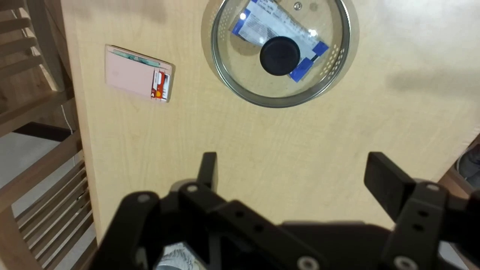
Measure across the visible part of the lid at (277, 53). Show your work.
Actual size ≈ 21.0 cm
Opposite edges: (212, 53), (347, 53)
Size in pixels = 347 − 212 = 135 px
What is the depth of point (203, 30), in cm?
43.5
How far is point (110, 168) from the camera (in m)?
0.63
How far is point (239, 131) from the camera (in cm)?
53.5
